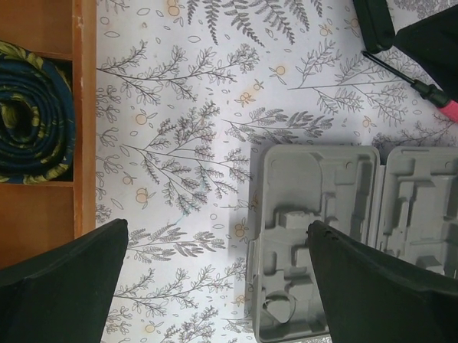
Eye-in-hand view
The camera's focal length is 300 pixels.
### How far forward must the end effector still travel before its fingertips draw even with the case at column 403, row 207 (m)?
roughly 0.102 m

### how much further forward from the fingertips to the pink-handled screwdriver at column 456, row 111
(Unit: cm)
roughly 17.4 cm

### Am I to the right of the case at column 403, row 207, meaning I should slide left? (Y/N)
N

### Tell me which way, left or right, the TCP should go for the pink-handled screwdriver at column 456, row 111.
right

